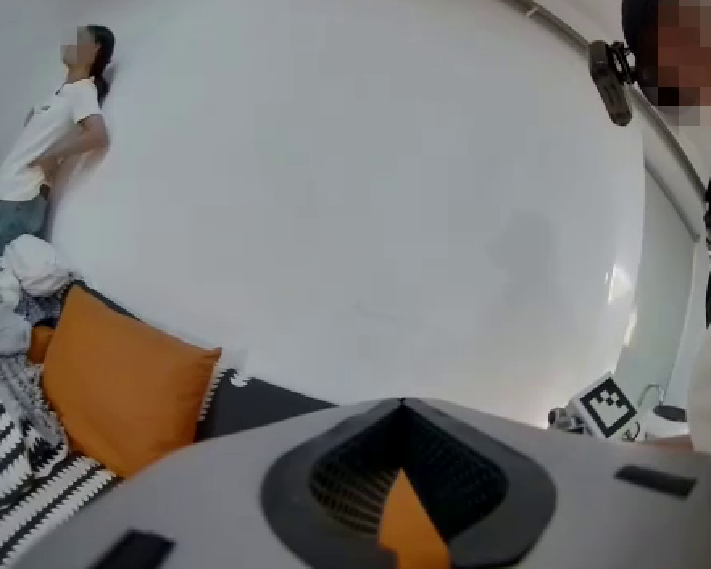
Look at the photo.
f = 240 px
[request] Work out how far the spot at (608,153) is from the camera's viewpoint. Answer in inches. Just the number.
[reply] 25.9
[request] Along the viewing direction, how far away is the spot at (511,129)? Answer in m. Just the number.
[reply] 0.649
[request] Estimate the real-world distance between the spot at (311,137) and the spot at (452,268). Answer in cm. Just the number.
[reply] 55.0
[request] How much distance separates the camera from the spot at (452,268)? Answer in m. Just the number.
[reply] 0.649
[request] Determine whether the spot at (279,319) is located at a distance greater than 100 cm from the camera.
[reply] No
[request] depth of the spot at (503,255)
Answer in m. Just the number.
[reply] 0.652
